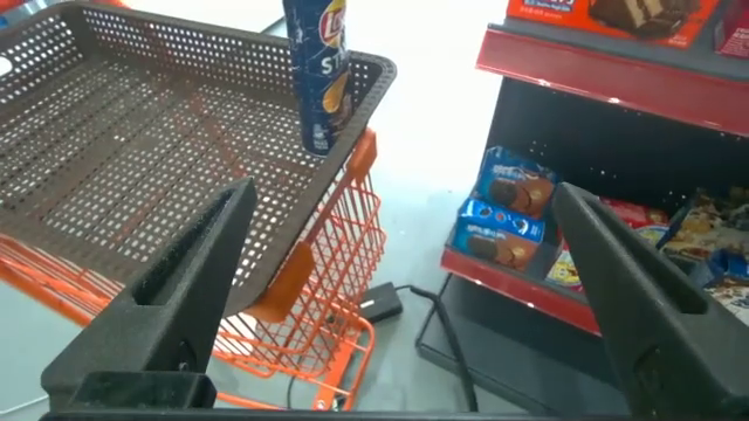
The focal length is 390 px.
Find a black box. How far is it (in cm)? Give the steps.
Pixel: (392, 301)
Endpoints: (359, 310), (398, 297)
Apparent size = sqrt((398 - 359)^2 + (310 - 297)^2) = 41 px
Real size ≈ 11.9 cm
Distance from the camera = focal length * real size / apparent size = 390 * 11.9 / 41 = 113.2 cm
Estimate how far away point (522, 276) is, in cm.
66.3
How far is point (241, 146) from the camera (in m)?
0.494
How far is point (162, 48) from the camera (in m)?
0.569
